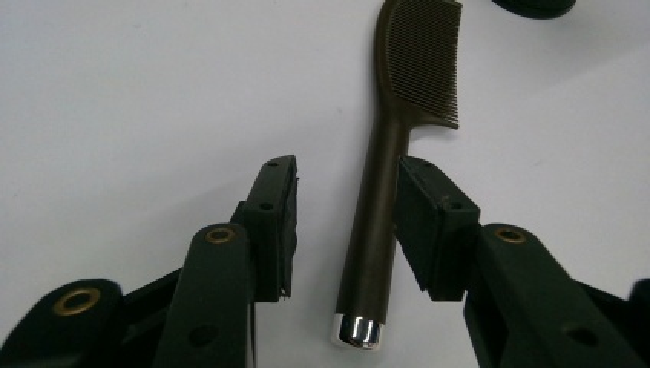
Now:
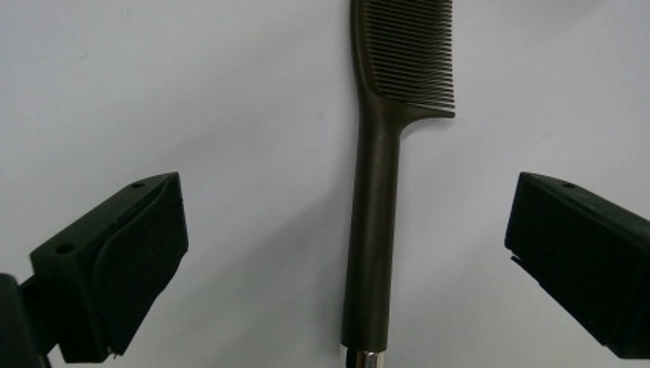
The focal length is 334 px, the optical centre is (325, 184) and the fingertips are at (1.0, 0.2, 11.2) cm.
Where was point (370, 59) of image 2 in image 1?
[388, 63]
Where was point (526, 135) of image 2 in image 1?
[520, 159]
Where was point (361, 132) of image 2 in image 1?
[375, 126]
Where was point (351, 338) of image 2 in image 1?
[348, 305]
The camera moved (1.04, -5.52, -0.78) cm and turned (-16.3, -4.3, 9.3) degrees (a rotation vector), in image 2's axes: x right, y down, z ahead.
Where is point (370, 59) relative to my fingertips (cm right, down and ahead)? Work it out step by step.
In image 1: (388, 63)
Lens distortion: small
Corrected for the turn = (388, 63) rotated by (16.3, 4.3, -9.3) degrees = (395, -77)
Shift in y = -77 - 59 = -136 px
Pixels from centre = -77 - 184 = -261 px
Depth = (focal length × move down - pixels from centre × move ahead) / shift = (334 × (-5.52) - (-261) × (-0.78)) / (-136) = (-1843.68 - 203.58) / (-136) = -2047.26 / (-136) = 15.1 cm
Right of the camera = (x - centre x) × depth / focal length = (370 - 325) × 15.1 / 334 = 2.0 cm
Down from the camera = (y - centre y) × depth / focal length = (59 - 184) × 15.1 / 334 = -5.7 cm
From the fingertips = (right, down, depth) - fingertips = (2.0, -5.7, 15.1) - (1.0, 0.2, 11.2) = (1.0, -5.9, 3.9) cm
Between the fingers? no
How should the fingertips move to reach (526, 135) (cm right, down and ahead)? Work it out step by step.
In image 1: (520, 159)
Lens distortion: small
Corrected for the turn = (520, 159) rotated by (16.3, 4.3, -9.3) degrees = (557, 16)
Shift in y = 16 - 135 = -119 px
Pixels from centre = 16 - 184 = -168 px
Depth = (focal length × move down - pixels from centre × move ahead) / shift = (334 × (-5.52) - (-168) × (-0.78)) / (-119) = (-1843.68 - 131.04) / (-119) = -1974.72 / (-119) = 16.6 cm
Right of the camera = (x - centre x) × depth / focal length = (526 - 325) × 16.6 / 334 = 10.0 cm
Down from the camera = (y - centre y) × depth / focal length = (135 - 184) × 16.6 / 334 = -2.4 cm
From the fingertips = (right, down, depth) - fingertips = (10.0, -2.4, 16.6) - (1.0, 0.2, 11.2) = (9.0, -2.6, 5.4) cm
Between the fingers? no
